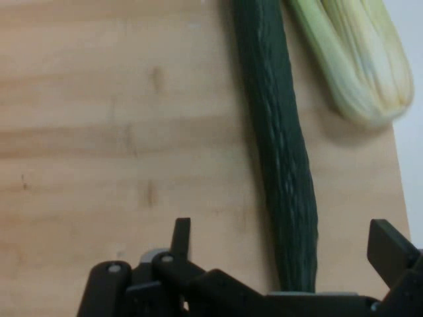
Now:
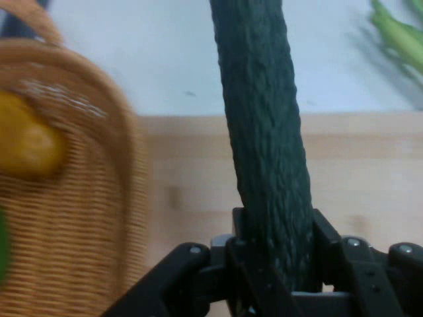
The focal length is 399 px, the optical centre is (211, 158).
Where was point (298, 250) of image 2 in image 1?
moved
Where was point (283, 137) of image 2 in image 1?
moved
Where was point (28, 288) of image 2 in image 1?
out of view
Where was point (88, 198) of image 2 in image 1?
out of view
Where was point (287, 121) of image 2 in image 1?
moved
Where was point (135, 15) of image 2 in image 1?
out of view
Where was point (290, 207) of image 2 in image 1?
moved
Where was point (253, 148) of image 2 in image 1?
moved
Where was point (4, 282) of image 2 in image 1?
out of view
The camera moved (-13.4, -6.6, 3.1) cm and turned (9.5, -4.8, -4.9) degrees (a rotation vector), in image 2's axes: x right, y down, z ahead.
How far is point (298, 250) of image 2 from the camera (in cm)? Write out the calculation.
In image 1: it moved, so can't triangulate
Depth by eye ≈ 14.6 cm
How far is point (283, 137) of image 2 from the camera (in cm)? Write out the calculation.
In image 1: it moved, so can't triangulate
Depth by eye ≈ 14.7 cm
